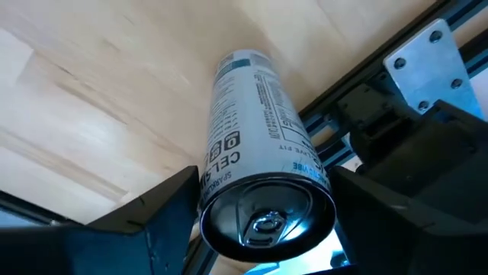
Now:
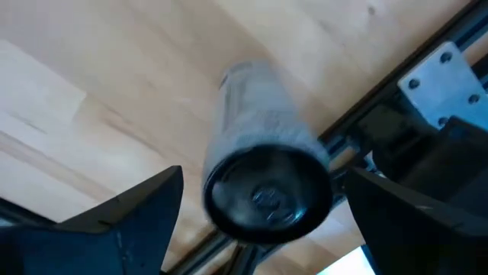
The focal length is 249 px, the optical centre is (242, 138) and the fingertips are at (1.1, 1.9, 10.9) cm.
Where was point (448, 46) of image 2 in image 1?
[440, 24]
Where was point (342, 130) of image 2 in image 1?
[321, 108]
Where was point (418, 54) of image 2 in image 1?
[408, 31]
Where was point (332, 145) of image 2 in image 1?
[310, 123]
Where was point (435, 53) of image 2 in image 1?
[426, 30]
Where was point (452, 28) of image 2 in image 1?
[446, 4]
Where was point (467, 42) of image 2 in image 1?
[459, 20]
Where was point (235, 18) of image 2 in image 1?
out of view
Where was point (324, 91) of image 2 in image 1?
[306, 65]
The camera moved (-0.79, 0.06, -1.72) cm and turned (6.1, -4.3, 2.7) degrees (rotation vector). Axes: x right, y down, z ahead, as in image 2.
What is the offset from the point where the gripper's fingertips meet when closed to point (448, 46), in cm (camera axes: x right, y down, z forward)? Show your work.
Same point in image 1: (440, 24)
Lens distortion: small
With the camera's turn undone = (440, 24) rotated by (-6.1, 4.3, -2.7) degrees = (457, 39)
Disparity in x = 457 - 448 = 9 px, too small to triangulate
Estimated depth: about 20.1 cm
Right of the camera: about 16.8 cm
Down from the camera: about -7.5 cm
From the fingertips = (right, down, depth) - fingertips = (16.8, -7.5, 20.1) - (1.1, 1.9, 10.9) = (15.7, -9.4, 9.2) cm
Is that point where the fingertips would close? no
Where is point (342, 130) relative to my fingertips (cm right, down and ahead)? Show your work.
Same point in image 1: (321, 108)
Lens distortion: small
With the camera's turn undone = (321, 108) rotated by (-6.1, 4.3, -2.7) degrees = (340, 130)
Disparity in x = 340 - 342 = -2 px, too small to triangulate
Estimated depth: about 24.5 cm
Right of the camera = (x - centre x) * depth / focal length = (342 - 242) * 24.5 / 249 = 9.8 cm
Down from the camera = (y - centre y) * depth / focal length = (130 - 138) * 24.5 / 249 = -0.8 cm
From the fingertips = (right, down, depth) - fingertips = (9.8, -0.8, 24.5) - (1.1, 1.9, 10.9) = (8.7, -2.7, 13.6) cm
Is that point where the fingertips would close? no
